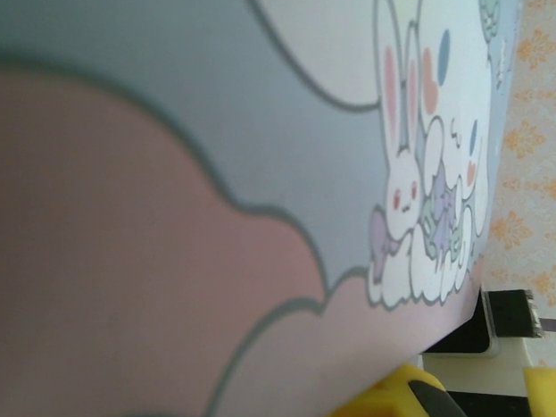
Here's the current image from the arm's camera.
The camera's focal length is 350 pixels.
Estimate how far from the lens the spot at pixel (548,276) is. No need to be exact.
=> 52 cm
How far is the spot at pixel (535,354) from where the picture was taken? No need to be exact.
=> 52 cm
For the log: distance between the spot at pixel (435,398) and the spot at pixel (553,116)? No need to be exact.
=> 63 cm
Depth check: is the spot at pixel (548,17) in front of the spot at pixel (435,398) from the camera's point of view?
=> No
Hey, which is nearer the camera, the spot at pixel (540,242) or the spot at pixel (493,346)?
=> The spot at pixel (493,346)
Range to the spot at pixel (553,116)? No need to be exact.
=> 53 cm
Calculate the distance from the spot at pixel (493,346) to the spot at pixel (548,276). No need to be exact.
=> 46 cm
